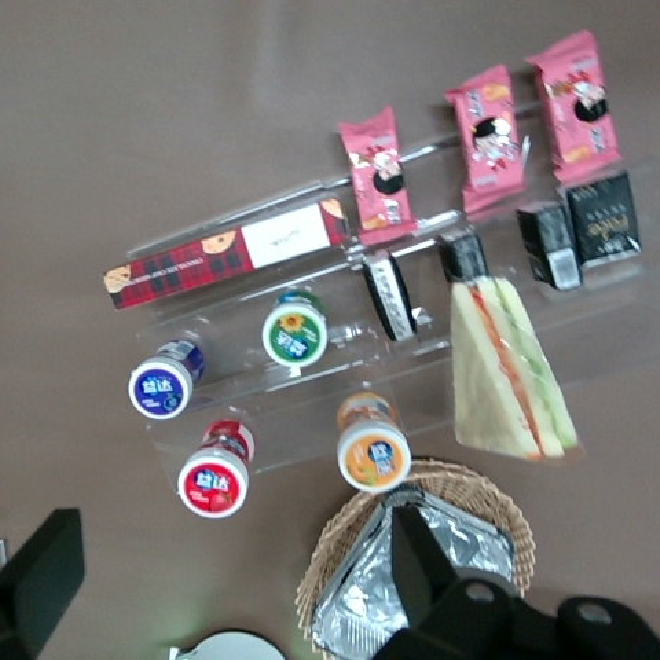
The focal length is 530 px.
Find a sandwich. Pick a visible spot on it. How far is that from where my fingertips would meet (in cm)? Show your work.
Where the fingertips would meet: pixel (242, 512), depth ≈ 15.5 cm
Sandwich: pixel (512, 411), depth ≈ 37.8 cm
Forward = object depth - fingertip depth = 37.8 - 15.5 = 22.3 cm
Right of the fingertips ≈ 17.9 cm
Down from the fingertips ≈ 0.5 cm
Total distance = √(forward² + right² + down²) = √(22.3² + 17.9² + 0.5²) = 28.6 cm
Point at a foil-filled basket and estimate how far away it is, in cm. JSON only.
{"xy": [359, 611], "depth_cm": 61.3}
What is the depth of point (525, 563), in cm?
60.0
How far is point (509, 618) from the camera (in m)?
0.089
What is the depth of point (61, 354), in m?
0.656
